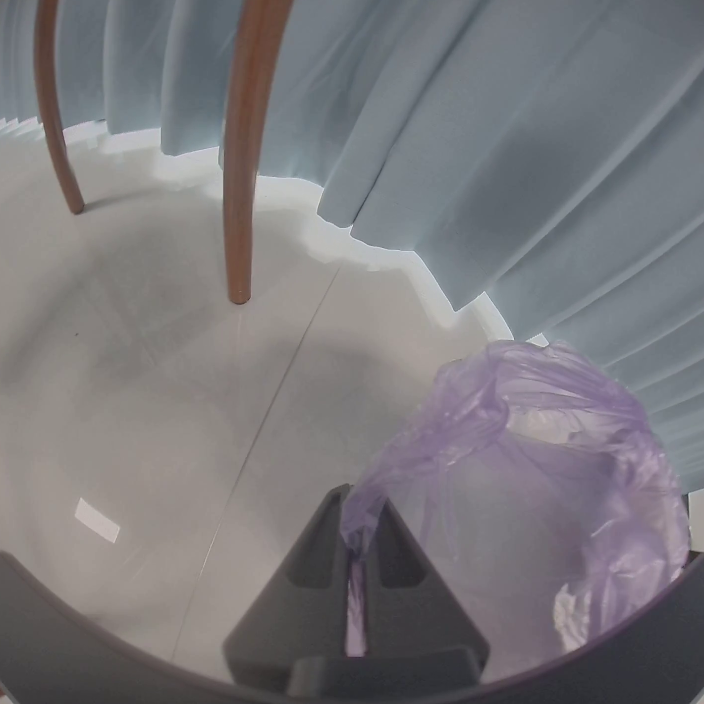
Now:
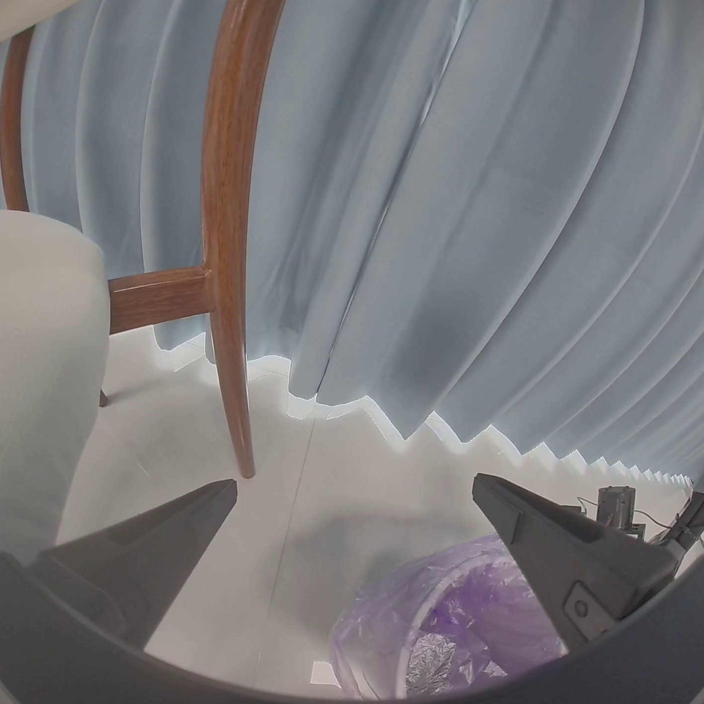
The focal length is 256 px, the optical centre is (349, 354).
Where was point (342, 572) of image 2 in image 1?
[347, 463]
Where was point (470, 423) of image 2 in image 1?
[533, 317]
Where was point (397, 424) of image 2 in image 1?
[447, 291]
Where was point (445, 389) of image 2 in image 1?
[532, 239]
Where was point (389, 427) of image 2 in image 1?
[435, 294]
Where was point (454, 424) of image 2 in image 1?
[510, 315]
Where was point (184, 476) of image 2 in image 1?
[151, 290]
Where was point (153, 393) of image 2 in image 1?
[141, 201]
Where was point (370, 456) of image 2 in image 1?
[407, 321]
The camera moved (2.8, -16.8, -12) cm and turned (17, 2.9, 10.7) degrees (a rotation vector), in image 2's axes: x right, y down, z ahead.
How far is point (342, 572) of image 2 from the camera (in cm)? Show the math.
Same point in image 1: (347, 463)
Lens distortion: too large to triangulate
Depth ≈ 34.8 cm
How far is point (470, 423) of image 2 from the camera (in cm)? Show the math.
Same point in image 1: (533, 317)
Lens distortion: too large to triangulate
Depth ≈ 57.6 cm
